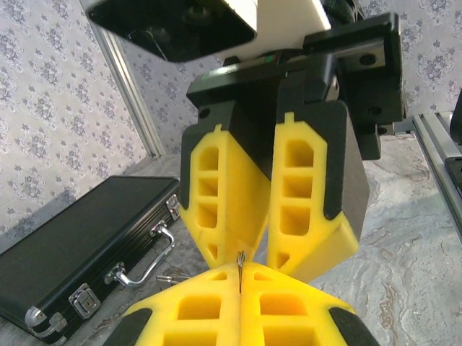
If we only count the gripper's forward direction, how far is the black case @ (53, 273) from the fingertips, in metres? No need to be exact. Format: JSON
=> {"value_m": 0.20}
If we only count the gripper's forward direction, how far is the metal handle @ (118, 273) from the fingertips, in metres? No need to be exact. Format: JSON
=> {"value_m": 0.22}
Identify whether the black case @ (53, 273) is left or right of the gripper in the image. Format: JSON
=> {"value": "left"}
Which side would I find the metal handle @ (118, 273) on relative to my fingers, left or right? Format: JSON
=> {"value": "left"}
